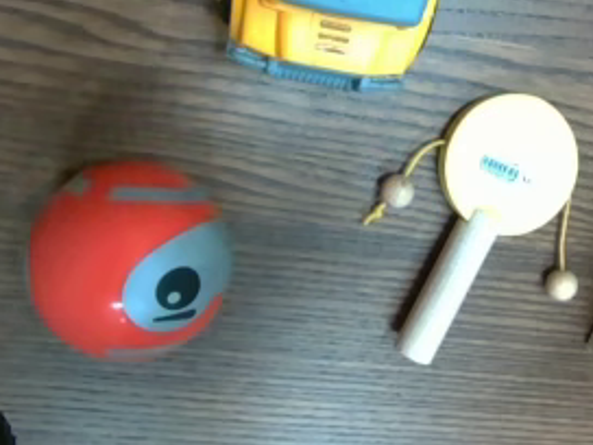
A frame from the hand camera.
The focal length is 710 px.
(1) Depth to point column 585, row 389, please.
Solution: around 27.9 cm
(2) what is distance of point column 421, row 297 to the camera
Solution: around 25.1 cm
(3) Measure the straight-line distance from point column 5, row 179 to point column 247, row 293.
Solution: around 8.8 cm
